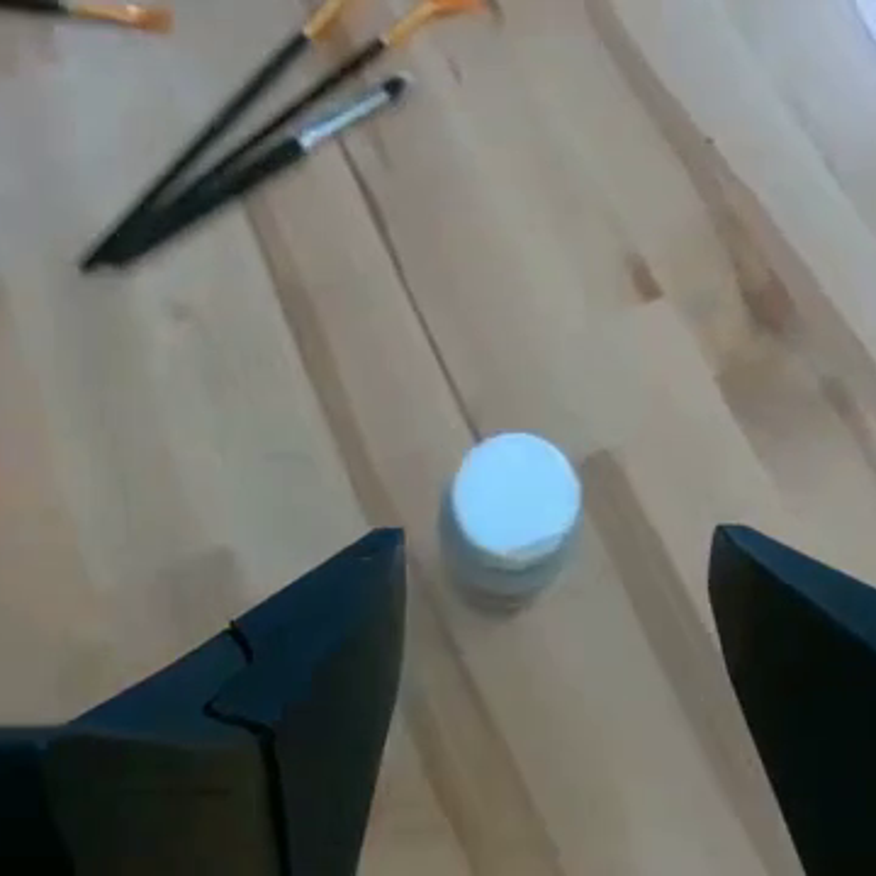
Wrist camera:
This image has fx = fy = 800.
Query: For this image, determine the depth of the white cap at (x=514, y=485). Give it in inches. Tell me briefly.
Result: The white cap at (x=514, y=485) sits about 6.5 in away.
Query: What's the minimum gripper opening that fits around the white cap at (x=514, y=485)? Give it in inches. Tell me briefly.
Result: Probably around 1.1 in.
